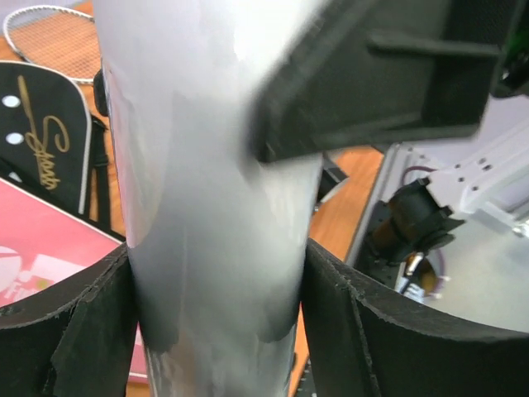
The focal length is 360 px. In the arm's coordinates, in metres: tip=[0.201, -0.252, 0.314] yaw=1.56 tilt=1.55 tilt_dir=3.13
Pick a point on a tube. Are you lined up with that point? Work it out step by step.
Tube: pixel (217, 208)
Spot straight below the gripper: (222, 243)
Error right in the image ≈ -0.016 m
Error up in the image ≈ -0.026 m (measured in the arm's xy plane; from this camera angle, the point appears above the landing spot)
Image right, in the arm's axes = (cos(yaw), sin(yaw)) = (cos(1.56), sin(1.56)) = (0.011, 1.000)
Image up, in the arm's axes = (-sin(yaw), cos(yaw)) = (-1.000, 0.011)
Move = error right × image right + error up × image up = -0.016 × (0.011, 1.000) + (-0.026) × (-1.000, 0.011) = (0.026, -0.016) m
Target = tip + move = (0.201, -0.252) + (0.026, -0.016) = (0.227, -0.268) m
Distance to move = √(0.026² + (-0.016)²) = 0.031 m
Lined up (within 0.02 m)? 0.031 ≥ 0.02, so no
